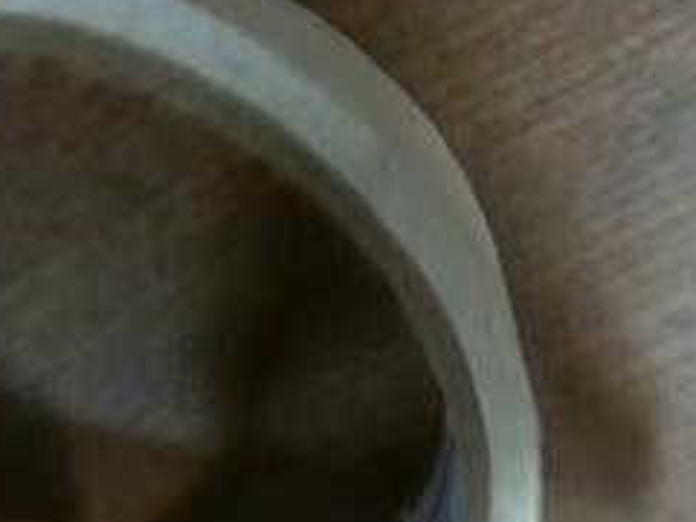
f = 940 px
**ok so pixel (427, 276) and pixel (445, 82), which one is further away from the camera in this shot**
pixel (445, 82)

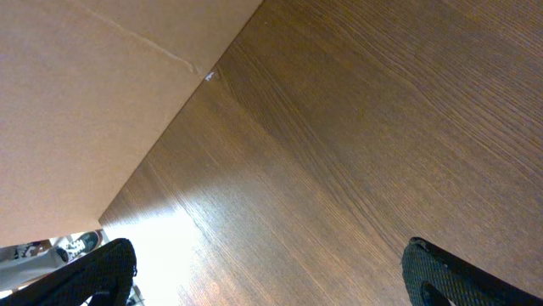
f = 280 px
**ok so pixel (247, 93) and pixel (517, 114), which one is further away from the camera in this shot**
pixel (247, 93)

